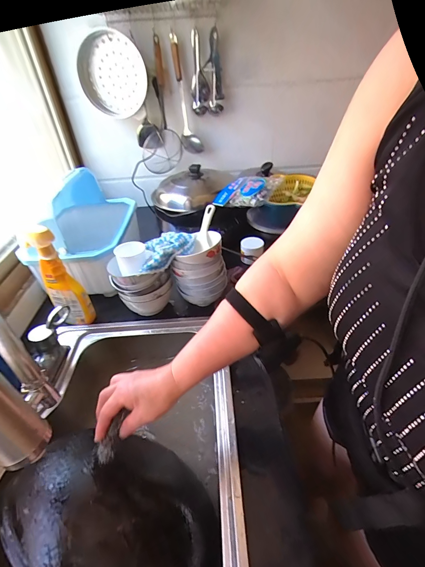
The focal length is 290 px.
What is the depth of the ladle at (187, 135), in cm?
106.6
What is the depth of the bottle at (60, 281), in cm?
67.4
